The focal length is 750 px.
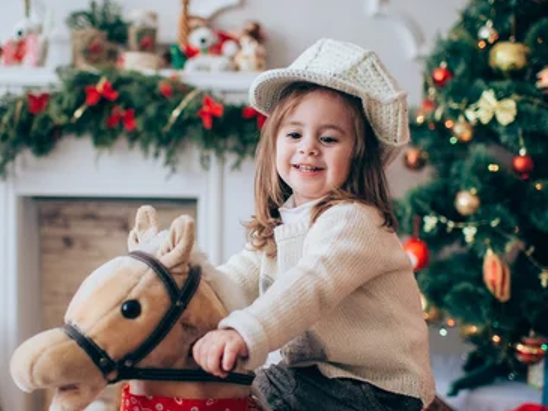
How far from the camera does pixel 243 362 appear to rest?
944 millimetres

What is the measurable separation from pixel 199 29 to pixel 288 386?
1.79m

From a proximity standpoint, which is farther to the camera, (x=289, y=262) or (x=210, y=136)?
(x=210, y=136)

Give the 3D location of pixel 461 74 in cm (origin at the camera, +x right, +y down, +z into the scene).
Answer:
(61, -42, 246)

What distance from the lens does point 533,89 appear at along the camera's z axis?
2.35 m

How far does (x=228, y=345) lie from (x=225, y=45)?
1.96 m

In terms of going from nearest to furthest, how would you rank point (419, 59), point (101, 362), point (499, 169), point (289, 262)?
point (101, 362), point (289, 262), point (499, 169), point (419, 59)

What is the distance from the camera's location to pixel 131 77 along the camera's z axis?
2525 millimetres

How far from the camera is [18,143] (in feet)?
8.48

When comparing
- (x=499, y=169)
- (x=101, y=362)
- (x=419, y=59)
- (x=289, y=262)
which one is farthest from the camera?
(x=419, y=59)

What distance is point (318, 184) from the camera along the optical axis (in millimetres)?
1235

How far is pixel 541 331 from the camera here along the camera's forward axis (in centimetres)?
246

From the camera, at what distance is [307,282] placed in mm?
1039

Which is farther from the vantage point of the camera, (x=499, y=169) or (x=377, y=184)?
(x=499, y=169)

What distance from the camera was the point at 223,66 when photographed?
2.67 meters

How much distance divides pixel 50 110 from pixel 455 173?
1.36 meters

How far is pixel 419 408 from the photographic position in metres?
1.20

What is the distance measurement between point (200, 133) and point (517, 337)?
1240 millimetres

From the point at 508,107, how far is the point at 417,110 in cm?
32

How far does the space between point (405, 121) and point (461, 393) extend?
1.61 meters

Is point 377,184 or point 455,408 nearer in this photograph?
point 377,184

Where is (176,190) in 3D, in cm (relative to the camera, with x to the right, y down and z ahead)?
(-36, -5, 273)

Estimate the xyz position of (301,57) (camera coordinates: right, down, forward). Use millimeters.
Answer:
(46, -247, 1262)
